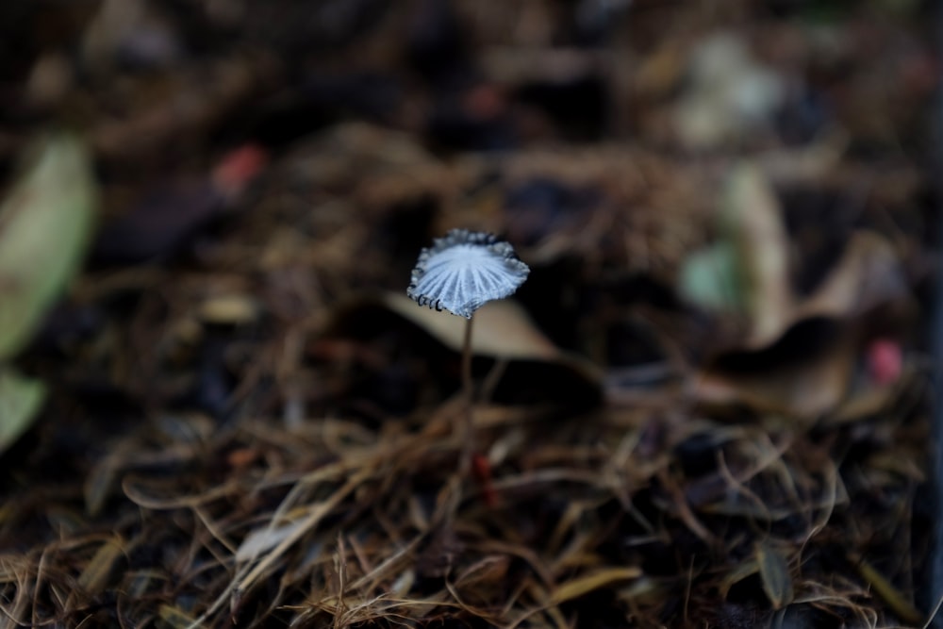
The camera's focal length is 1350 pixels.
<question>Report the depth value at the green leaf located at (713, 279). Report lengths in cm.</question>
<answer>The camera is 21.1 cm from the green leaf located at (713, 279).</answer>
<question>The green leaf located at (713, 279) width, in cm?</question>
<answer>roughly 1.0 cm</answer>
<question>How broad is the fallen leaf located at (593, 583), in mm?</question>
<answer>Around 2 mm, I'd say.</answer>
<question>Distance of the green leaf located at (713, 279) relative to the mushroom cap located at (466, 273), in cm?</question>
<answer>~6.5 cm</answer>
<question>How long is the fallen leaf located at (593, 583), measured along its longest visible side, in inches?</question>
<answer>Looks like 0.5 in.</answer>
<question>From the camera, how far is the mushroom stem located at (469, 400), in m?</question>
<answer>About 0.172 m from the camera.</answer>
